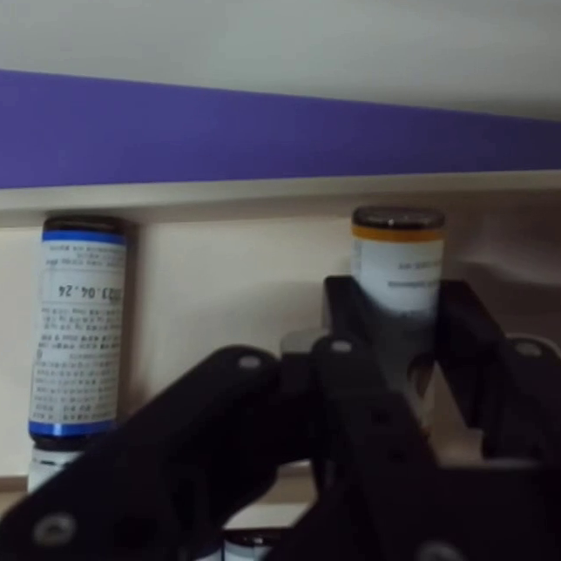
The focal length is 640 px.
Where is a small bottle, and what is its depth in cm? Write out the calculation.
Position in the image: (82, 280)
Edge pixels: (36, 350), (118, 356)
Span in pixels = √((118 − 36)² + (356 − 350)²) = 82 px
Actual span ≈ 2.2 cm
Depth = focal length × actual span ÷ span in pixels = 640 × 2.2 ÷ 82 = 17.2 cm
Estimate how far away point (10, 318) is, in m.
0.20
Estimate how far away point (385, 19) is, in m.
0.22
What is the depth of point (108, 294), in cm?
18.0
